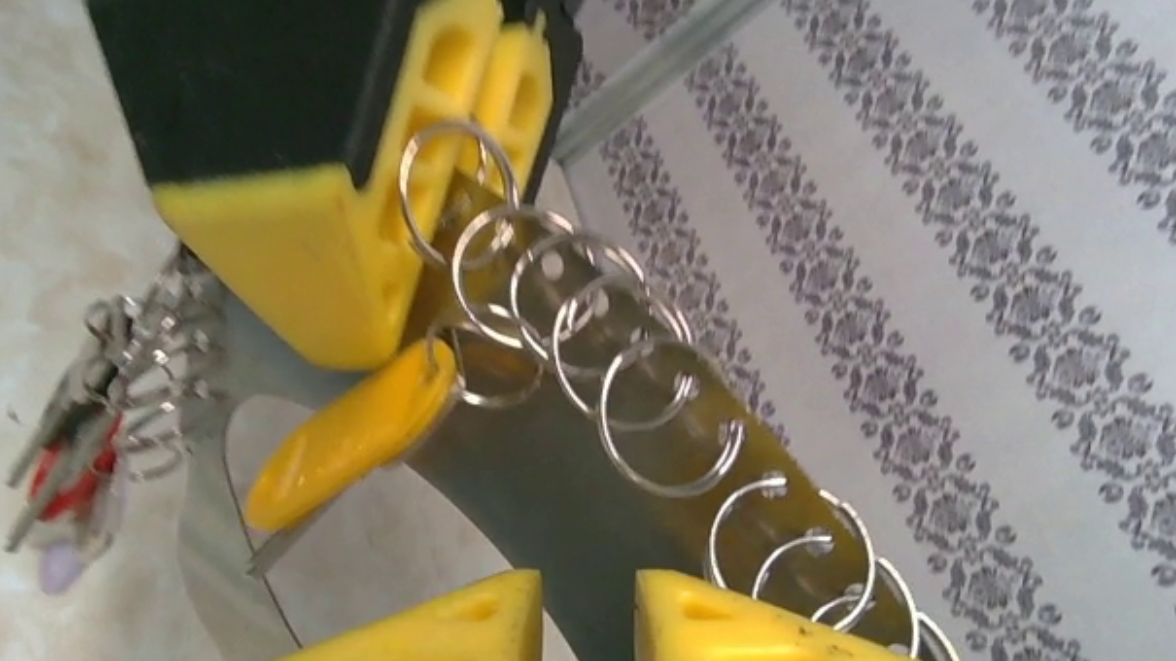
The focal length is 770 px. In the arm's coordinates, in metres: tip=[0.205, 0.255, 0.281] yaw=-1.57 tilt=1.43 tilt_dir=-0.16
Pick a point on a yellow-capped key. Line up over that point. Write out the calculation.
Yellow-capped key: pixel (345, 436)
Spot straight below the gripper: below the image
Offset right in the image ≈ -0.023 m
Offset up in the image ≈ 0.032 m
Image right, in the arm's axes = (cos(yaw), sin(yaw)) = (cos(-1.57), sin(-1.57)) = (0.001, -1.000)
Image up, in the arm's axes = (-sin(yaw), cos(yaw)) = (1.000, 0.001)
Move = offset right × image right + offset up × image up = -0.023 × (0.001, -1.000) + 0.032 × (1.000, 0.001) = (0.032, 0.023) m
Goal = tip + move = (0.205, 0.255) + (0.032, 0.023) = (0.237, 0.278) m
Length of the move = √(0.032² + 0.023²) = 0.039 m
Already lined up (within 0.02 m)? 0.039 ≥ 0.02, so no
